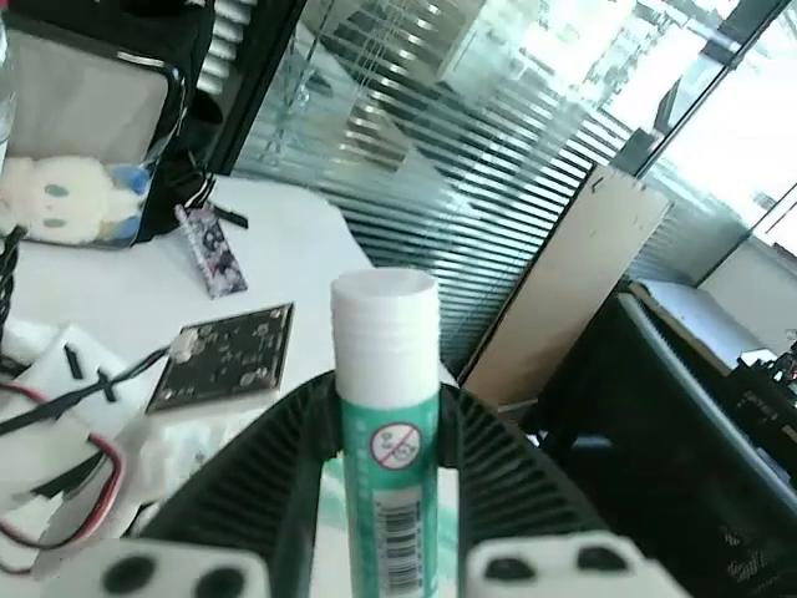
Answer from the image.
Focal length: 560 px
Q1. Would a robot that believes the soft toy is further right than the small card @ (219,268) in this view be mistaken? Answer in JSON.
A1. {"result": "yes"}

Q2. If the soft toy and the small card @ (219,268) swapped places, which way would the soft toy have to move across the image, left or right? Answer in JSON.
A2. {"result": "right"}

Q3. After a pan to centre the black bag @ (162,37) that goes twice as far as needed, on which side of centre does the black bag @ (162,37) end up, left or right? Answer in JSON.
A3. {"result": "right"}

